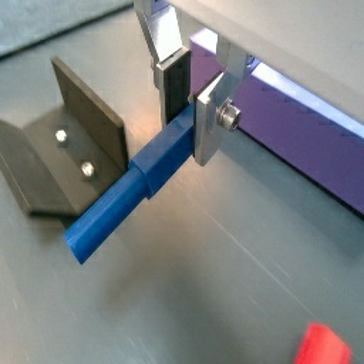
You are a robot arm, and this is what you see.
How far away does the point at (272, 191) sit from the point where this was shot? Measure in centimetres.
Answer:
about 21.2 cm
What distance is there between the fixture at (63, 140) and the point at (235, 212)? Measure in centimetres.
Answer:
about 17.8 cm
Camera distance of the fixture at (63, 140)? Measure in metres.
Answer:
about 0.225 m
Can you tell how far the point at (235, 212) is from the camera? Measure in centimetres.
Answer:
about 19.9 cm
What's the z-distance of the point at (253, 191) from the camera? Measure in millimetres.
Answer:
about 212 mm
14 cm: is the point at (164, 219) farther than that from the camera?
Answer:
yes
